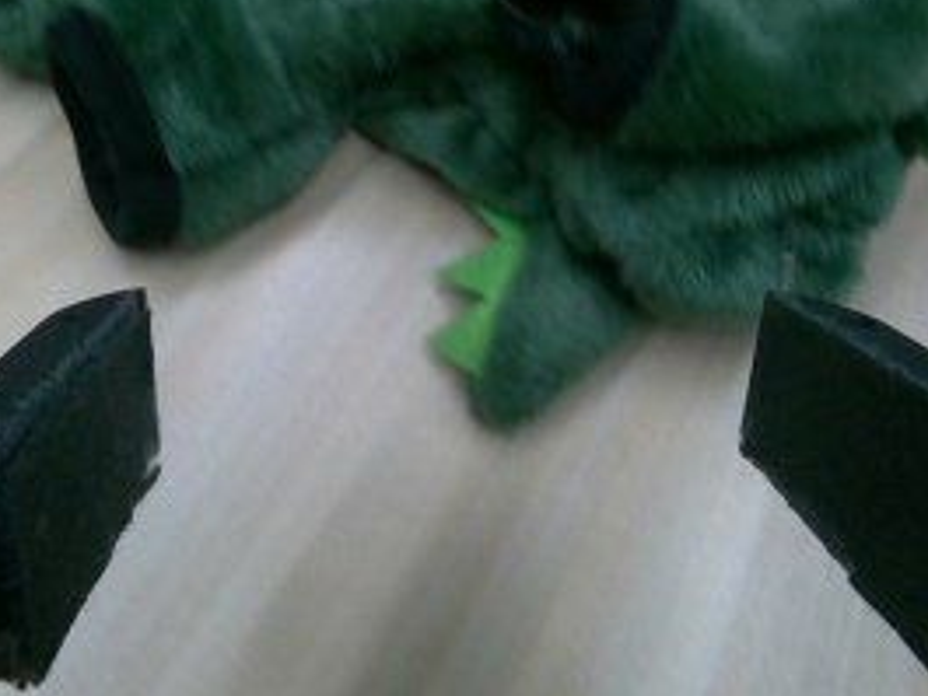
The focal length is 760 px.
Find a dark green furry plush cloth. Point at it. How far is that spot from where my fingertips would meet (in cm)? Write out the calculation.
Where the fingertips would meet: pixel (450, 334), depth: about 11.4 cm
Dark green furry plush cloth: pixel (670, 78), depth: about 13.3 cm
Forward = object depth - fingertip depth = 13.3 - 11.4 = 1.9 cm
Right of the fingertips: about 4.0 cm
Down from the fingertips: about -4.4 cm
Straight-line distance = sqrt(forward^2 + right^2 + down^2) = sqrt(1.9^2 + 4.0^2 + (-4.4)^2) = 6.2 cm
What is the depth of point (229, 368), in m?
0.158
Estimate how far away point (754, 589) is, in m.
0.138
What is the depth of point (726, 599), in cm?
13.7
